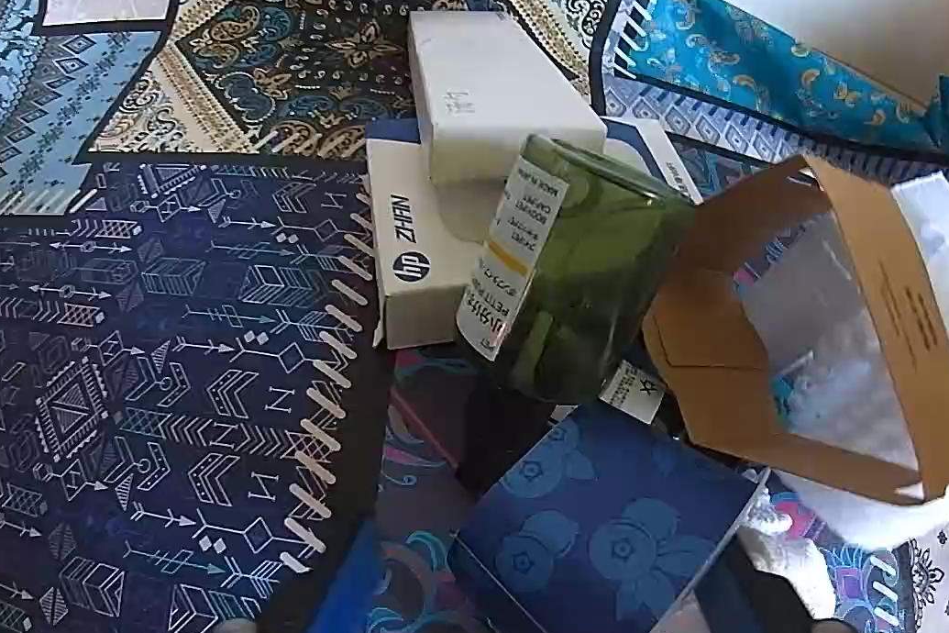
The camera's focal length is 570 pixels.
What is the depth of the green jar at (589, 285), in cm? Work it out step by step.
Real size ≈ 3.7 cm
Opposite edges: (487, 235), (646, 313)
Size in pixels = √((646 − 487)² + (313 − 235)²) = 177 px
Distance from the camera = focal length × real size ÷ size in pixels = 570 × 3.7 ÷ 177 = 11.9 cm
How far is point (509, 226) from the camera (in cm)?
11.1
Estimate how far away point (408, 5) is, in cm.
23.1
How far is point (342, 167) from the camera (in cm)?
19.7
